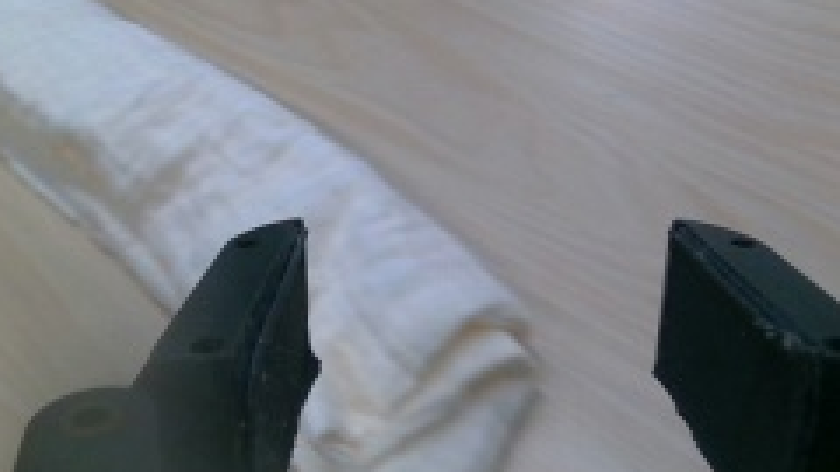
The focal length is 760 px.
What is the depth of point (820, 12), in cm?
26.0
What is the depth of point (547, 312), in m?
0.205
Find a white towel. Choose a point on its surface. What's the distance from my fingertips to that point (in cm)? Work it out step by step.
Where the fingertips would meet: at (478, 288), depth ≈ 11.2 cm
White towel: at (166, 152), depth ≈ 25.5 cm
Forward = object depth - fingertip depth = 25.5 - 11.2 = 14.3 cm
Right of the fingertips ≈ -9.3 cm
Down from the fingertips ≈ -3.5 cm
Straight-line distance = √(forward² + right² + down²) = √(14.3² + (-9.3)² + (-3.5)²) = 17.4 cm
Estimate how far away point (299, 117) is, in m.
0.275
